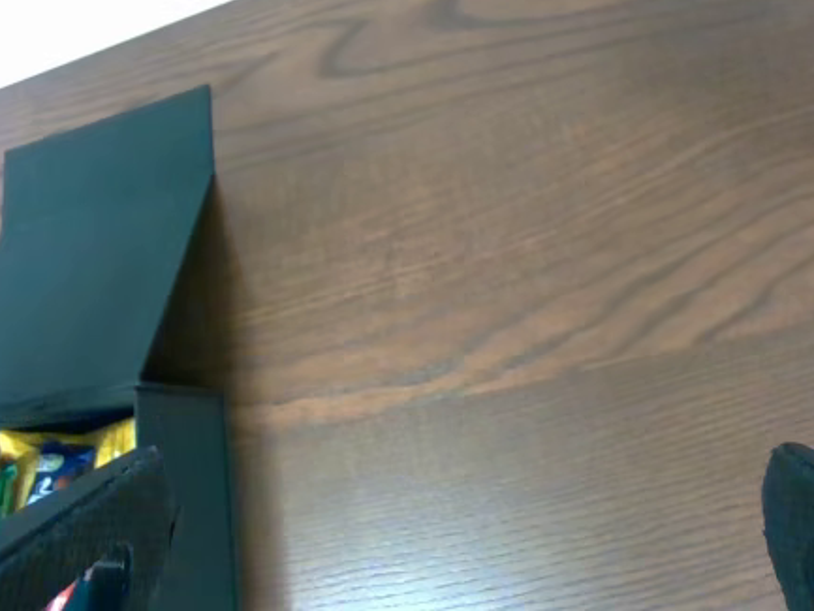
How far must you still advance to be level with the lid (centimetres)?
~24.4 centimeters
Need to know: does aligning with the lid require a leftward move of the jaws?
yes
